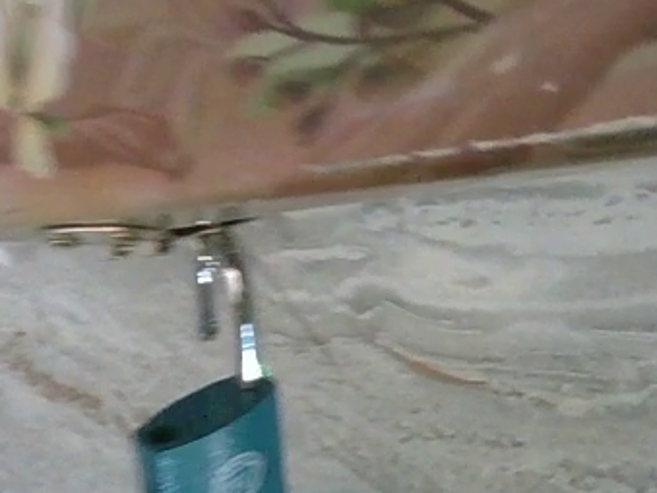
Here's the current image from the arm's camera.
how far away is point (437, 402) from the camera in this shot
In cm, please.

Approximately 16.6 cm

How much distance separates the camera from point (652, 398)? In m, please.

Approximately 0.136 m

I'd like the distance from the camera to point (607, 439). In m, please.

Approximately 0.142 m

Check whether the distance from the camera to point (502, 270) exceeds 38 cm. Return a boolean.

False

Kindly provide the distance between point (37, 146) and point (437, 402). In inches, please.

Approximately 4.0 in

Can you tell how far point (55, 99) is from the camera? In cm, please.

Approximately 10.0 cm

